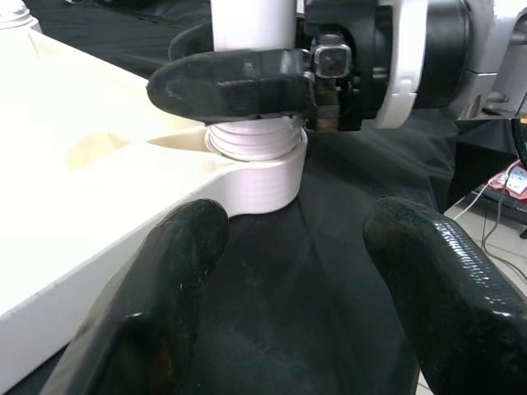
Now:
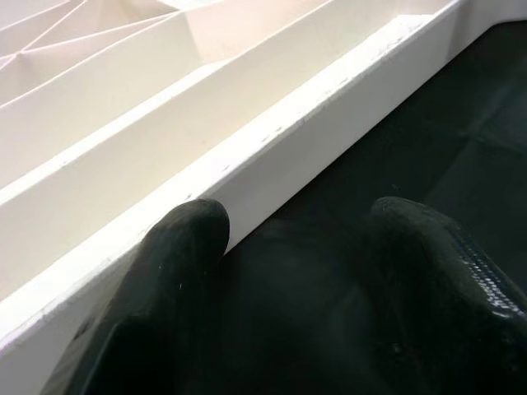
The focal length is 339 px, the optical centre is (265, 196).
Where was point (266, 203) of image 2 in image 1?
out of view
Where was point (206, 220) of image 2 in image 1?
on the gripper
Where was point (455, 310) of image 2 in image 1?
on the gripper
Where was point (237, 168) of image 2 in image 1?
out of view
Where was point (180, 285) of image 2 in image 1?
on the gripper
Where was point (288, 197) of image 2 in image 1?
out of view
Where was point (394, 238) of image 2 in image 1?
on the gripper
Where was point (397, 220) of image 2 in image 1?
on the gripper
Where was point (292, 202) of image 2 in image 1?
out of view
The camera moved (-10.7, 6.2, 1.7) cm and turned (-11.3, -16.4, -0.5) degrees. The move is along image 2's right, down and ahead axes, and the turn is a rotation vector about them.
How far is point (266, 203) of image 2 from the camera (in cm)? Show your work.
In image 1: out of view, so can't triangulate
Depth by eye ~ 11.8 cm
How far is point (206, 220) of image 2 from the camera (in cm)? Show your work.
In image 1: it moves with the camera, so can't triangulate
Depth by eye ~ 8.3 cm
